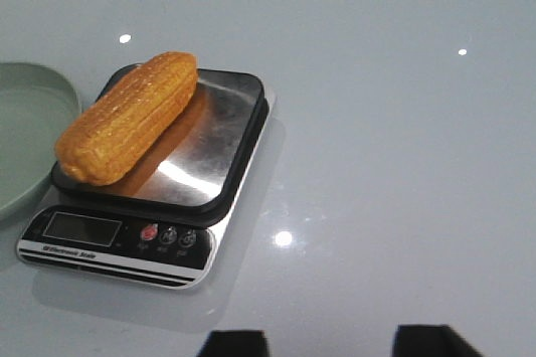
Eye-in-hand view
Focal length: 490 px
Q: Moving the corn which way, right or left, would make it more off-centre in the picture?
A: left
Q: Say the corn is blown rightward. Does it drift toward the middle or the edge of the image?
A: the middle
